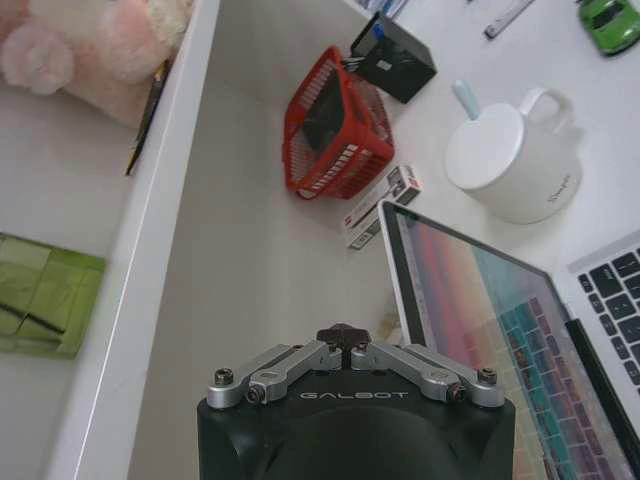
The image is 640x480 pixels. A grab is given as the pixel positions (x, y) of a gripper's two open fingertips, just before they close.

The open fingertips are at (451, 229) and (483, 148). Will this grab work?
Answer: No

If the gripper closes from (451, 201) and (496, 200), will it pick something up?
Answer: No

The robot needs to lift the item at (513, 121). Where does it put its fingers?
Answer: [[456, 108], [502, 98]]

